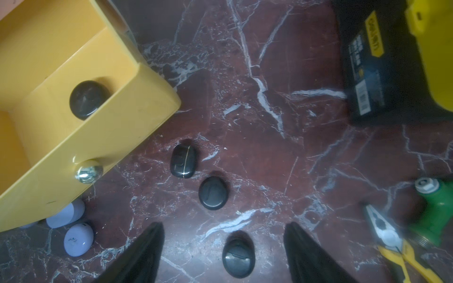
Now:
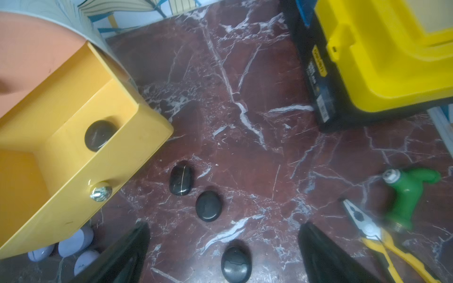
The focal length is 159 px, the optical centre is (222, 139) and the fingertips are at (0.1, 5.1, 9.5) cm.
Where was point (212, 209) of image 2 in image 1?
[217, 196]
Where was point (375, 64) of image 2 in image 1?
out of view
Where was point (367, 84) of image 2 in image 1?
out of view
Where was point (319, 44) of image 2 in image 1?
[387, 10]
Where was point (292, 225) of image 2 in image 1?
[303, 223]
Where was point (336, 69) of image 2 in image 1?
[414, 45]
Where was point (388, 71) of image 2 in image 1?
out of view
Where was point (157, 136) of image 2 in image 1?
[160, 109]
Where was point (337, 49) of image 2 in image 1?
[423, 17]
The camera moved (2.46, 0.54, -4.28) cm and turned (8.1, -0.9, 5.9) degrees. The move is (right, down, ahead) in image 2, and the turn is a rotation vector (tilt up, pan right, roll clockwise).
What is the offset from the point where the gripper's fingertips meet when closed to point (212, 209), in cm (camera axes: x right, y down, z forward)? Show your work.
In image 1: (217, 196)
Lens distortion: small
With the camera's turn undone = (217, 196) rotated by (-8.1, 0.9, -5.9) degrees = (227, 223)
Disparity in x = 227 - 212 = 15 px
Pixels from centre = 227 - 222 = 5 px
Depth = (focal length × move right - pixels from centre × move ahead) / disparity = (159 × 2.46 - 5 × (-4.28)) / 15 = (391.14 - (-21.4)) / 15 = 412.54 / 15 = 27.5 cm
Right of the camera ≈ -1.8 cm
Down from the camera ≈ 11.3 cm
From the fingertips = (right, down, depth) - fingertips = (-1.8, 11.3, 27.5) - (0.1, 5.1, 9.5) = (-1.9, 6.2, 18.0) cm
Is that point where the fingertips would close? no
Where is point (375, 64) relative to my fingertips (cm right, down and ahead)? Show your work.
In image 1: out of view, so can't triangulate
Depth by eye ≈ 14.8 cm
Right of the camera ≈ 14.3 cm
Down from the camera ≈ -6.5 cm
From the fingertips = (right, down, depth) - fingertips = (14.3, -6.5, 14.8) - (0.1, 5.1, 9.5) = (14.2, -11.6, 5.3) cm
Is that point where the fingertips would close? no
